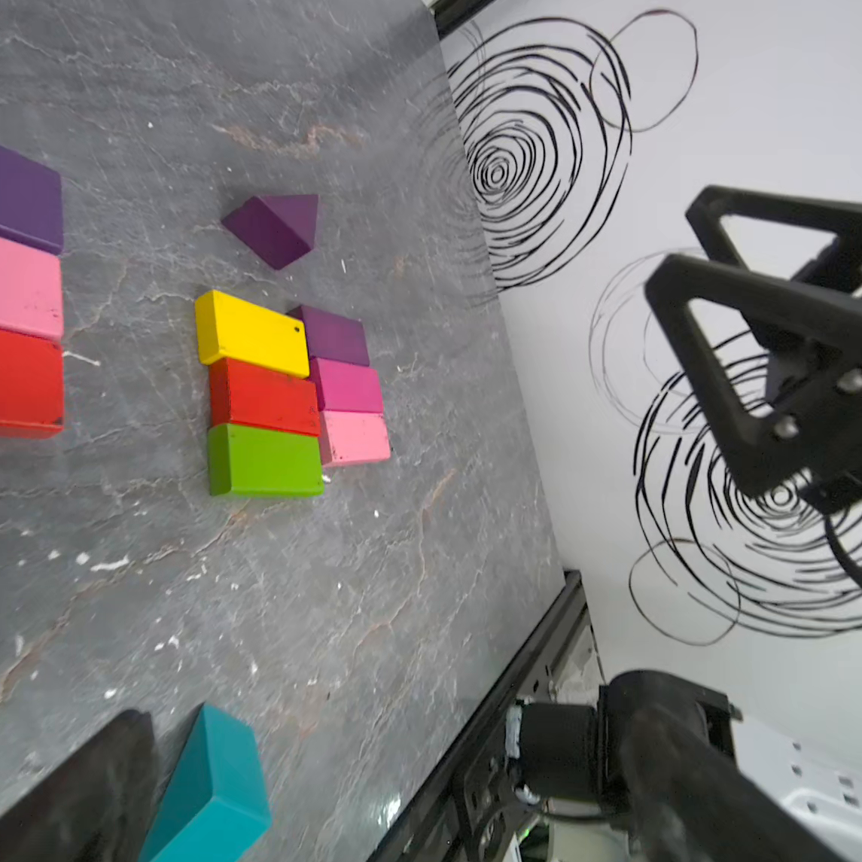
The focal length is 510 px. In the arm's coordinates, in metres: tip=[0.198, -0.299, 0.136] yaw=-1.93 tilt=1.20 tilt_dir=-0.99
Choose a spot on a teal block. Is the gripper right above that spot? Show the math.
Teal block: pixel (214, 816)
Going straight down, the gripper lands at: (50, 703)
Offset right in the image: about 0.048 m
Offset up in the image: about -0.034 m
Image right, in the arm's axes = (cos(yaw), sin(yaw)) = (cos(-1.93), sin(-1.93)) = (-0.352, -0.936)
Image up, in the arm's axes = (-sin(yaw), cos(yaw)) = (0.936, -0.352)
Move = offset right * image right + offset up * image up = 0.048 * (-0.352, -0.936) + (-0.034) * (0.936, -0.352) = (-0.049, -0.033) m
Target = tip + move = (0.198, -0.299) + (-0.049, -0.033) = (0.149, -0.332) m
Length of the move = sqrt((-0.049)^2 + (-0.033)^2) = 0.059 m
Lined up (within 0.02 m)? 0.059 >= 0.02, so no
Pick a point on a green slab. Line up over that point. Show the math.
Green slab: pixel (259, 461)
Going straight down, the gripper lands at: (50, 703)
Offset right in the image: about 0.062 m
Offset up in the image: about 0.093 m
Image right, in the arm's axes = (cos(yaw), sin(yaw)) = (cos(-1.93), sin(-1.93)) = (-0.352, -0.936)
Image up, in the arm's axes = (-sin(yaw), cos(yaw)) = (0.936, -0.352)
Move = offset right * image right + offset up * image up = 0.062 * (-0.352, -0.936) + 0.093 * (0.936, -0.352) = (0.065, -0.091) m
Target = tip + move = (0.198, -0.299) + (0.065, -0.091) = (0.263, -0.390) m
Length of the move = sqrt(0.065^2 + (-0.091)^2) = 0.112 m
Lined up before the move (within 0.02 m)? 0.112 >= 0.02, so no
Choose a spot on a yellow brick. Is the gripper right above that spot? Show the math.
Yellow brick: pixel (244, 333)
Going straight down, the gripper lands at: (50, 703)
Offset right in the image: about 0.046 m
Offset up in the image: about 0.151 m
Image right, in the arm's axes = (cos(yaw), sin(yaw)) = (cos(-1.93), sin(-1.93)) = (-0.352, -0.936)
Image up, in the arm's axes = (-sin(yaw), cos(yaw)) = (0.936, -0.352)
Move = offset right * image right + offset up * image up = 0.046 * (-0.352, -0.936) + 0.151 * (0.936, -0.352) = (0.125, -0.096) m
Target = tip + move = (0.198, -0.299) + (0.125, -0.096) = (0.323, -0.395) m
Length of the move = sqrt(0.125^2 + (-0.096)^2) = 0.158 m
Lined up (within 0.02 m)? 0.158 >= 0.02, so no
